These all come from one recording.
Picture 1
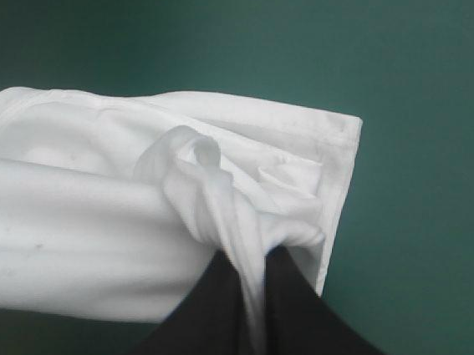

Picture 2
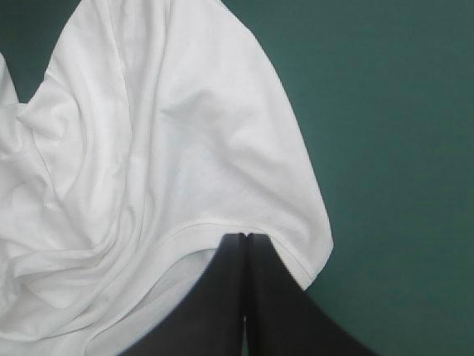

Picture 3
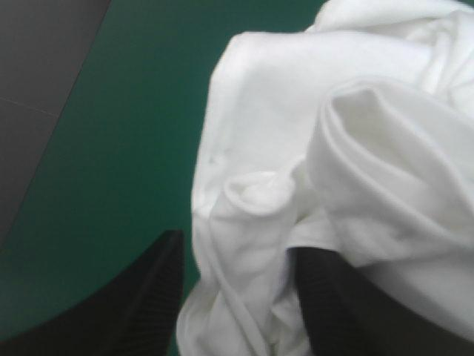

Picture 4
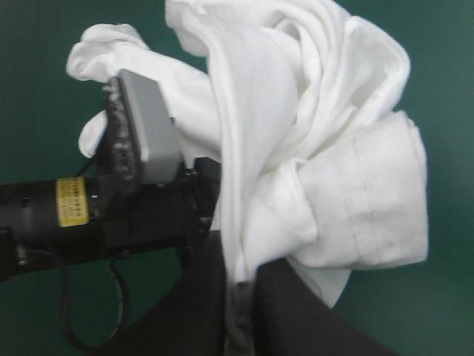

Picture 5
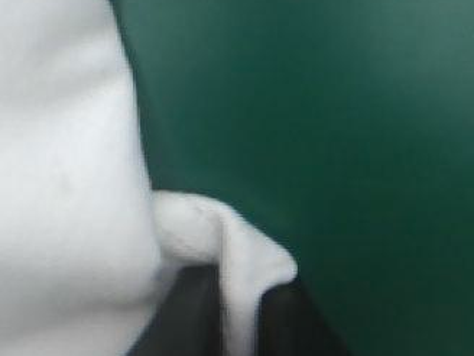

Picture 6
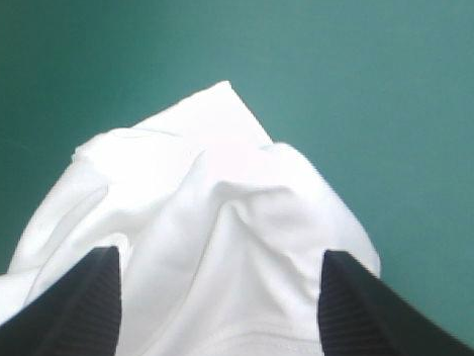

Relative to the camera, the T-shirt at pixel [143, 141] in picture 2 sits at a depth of 33.8cm.
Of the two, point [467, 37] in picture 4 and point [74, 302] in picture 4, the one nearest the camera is point [467, 37] in picture 4.
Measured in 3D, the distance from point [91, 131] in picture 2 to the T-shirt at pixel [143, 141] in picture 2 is 4.5cm.
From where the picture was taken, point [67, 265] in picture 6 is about 17.8cm away.
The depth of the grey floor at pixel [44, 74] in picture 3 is 105.9cm.
